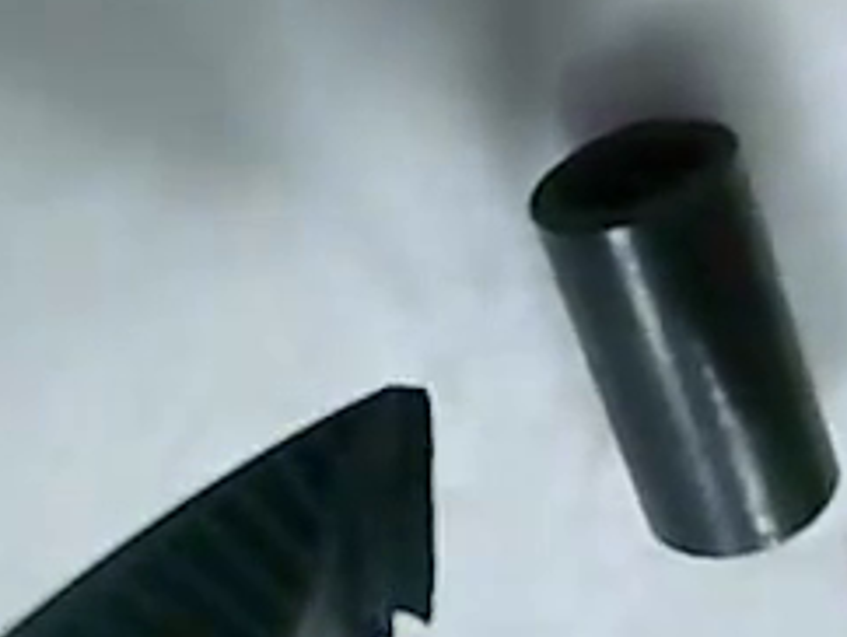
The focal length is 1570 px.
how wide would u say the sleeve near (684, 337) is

17 mm

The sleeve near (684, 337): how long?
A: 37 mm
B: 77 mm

A

